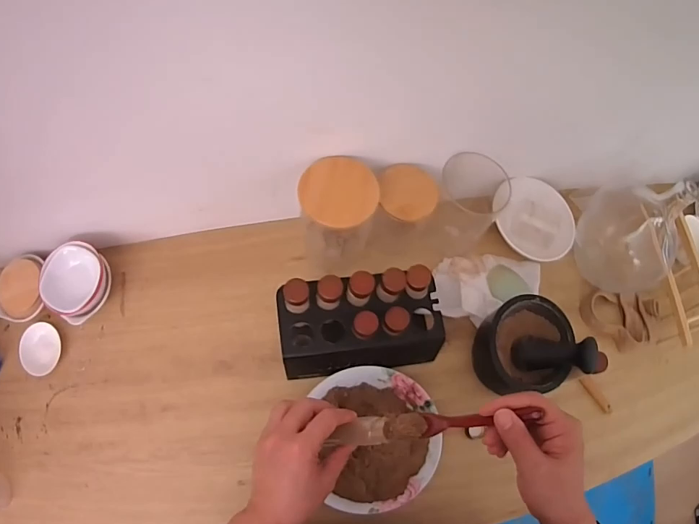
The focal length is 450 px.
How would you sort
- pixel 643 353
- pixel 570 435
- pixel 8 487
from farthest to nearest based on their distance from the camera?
pixel 643 353 → pixel 8 487 → pixel 570 435

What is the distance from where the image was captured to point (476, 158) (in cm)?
59.1

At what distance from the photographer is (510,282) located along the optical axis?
0.680 m

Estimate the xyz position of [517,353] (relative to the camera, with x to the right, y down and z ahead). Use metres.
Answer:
(0.234, 0.124, 0.574)

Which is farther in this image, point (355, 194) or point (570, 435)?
point (355, 194)

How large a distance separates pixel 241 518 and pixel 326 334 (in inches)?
9.92

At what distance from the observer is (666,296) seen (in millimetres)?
638

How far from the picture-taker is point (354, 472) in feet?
1.705

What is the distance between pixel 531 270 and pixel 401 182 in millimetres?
285

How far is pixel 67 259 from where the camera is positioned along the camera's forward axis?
1.860 ft

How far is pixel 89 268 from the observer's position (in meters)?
0.564

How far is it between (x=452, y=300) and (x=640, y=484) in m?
1.186

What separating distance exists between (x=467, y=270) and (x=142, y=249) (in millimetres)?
515

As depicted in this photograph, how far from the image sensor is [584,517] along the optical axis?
0.291 meters

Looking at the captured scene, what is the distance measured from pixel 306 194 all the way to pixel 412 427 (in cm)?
29.5

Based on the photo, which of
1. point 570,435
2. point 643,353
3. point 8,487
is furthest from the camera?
point 643,353

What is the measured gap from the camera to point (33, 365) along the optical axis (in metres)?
0.555

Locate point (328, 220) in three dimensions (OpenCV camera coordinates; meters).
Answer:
(-0.024, -0.050, 0.523)

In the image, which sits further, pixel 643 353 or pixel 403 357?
pixel 643 353

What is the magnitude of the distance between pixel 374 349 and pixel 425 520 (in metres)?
0.261

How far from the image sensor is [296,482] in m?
0.359

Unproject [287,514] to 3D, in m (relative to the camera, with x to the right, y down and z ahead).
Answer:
(-0.053, 0.227, 0.352)

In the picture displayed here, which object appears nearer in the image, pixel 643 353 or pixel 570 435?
pixel 570 435
